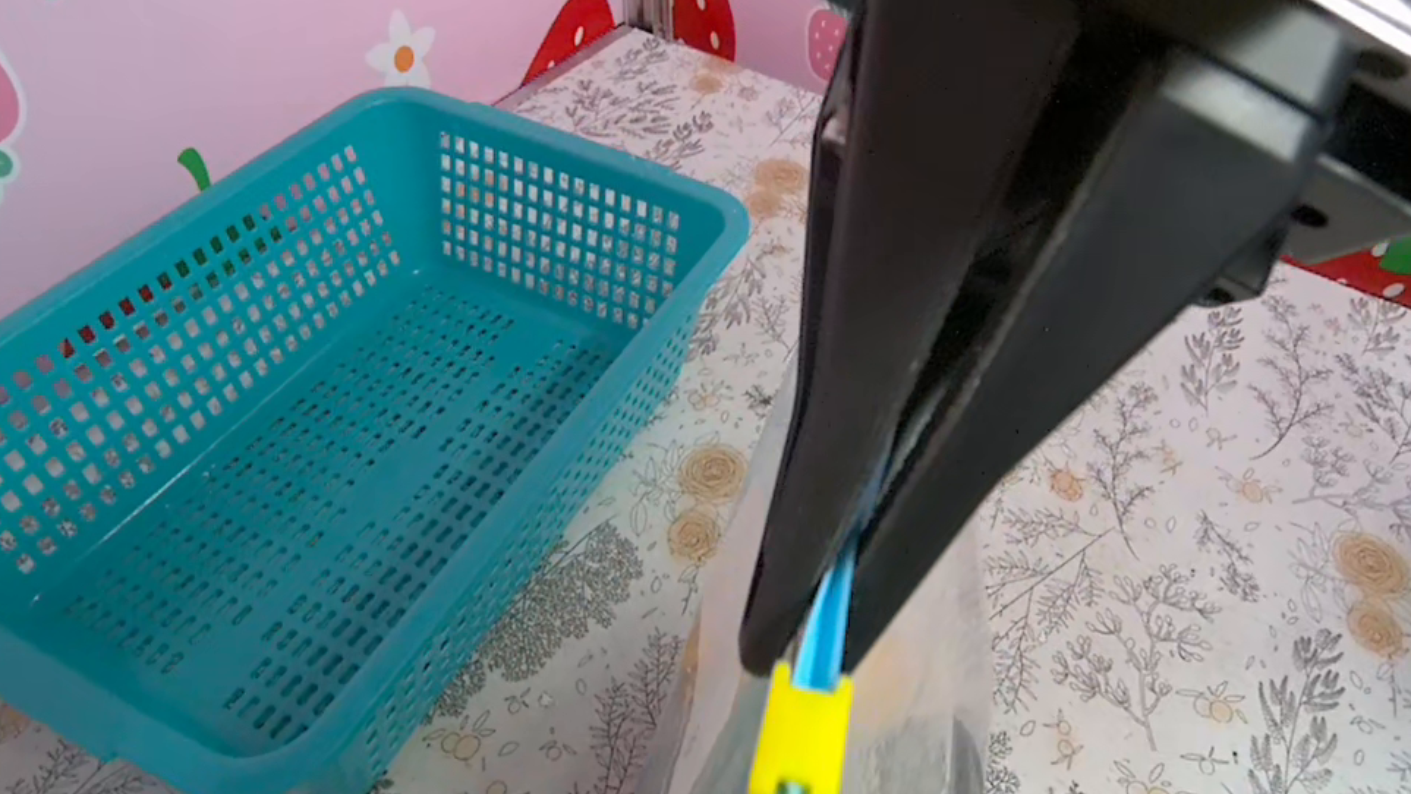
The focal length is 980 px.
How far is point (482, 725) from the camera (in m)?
0.436
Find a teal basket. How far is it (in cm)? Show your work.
Pixel: (216, 500)
Edge pixels: (18, 707), (473, 106)
Apparent span = √((473 - 18)² + (707 - 106)²) = 754 px
True span ≈ 36.2 cm
Distance from the camera = focal length × true span / apparent span = 980 × 36.2 / 754 = 47.1 cm
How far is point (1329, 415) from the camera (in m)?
0.606
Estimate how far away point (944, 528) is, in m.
0.113
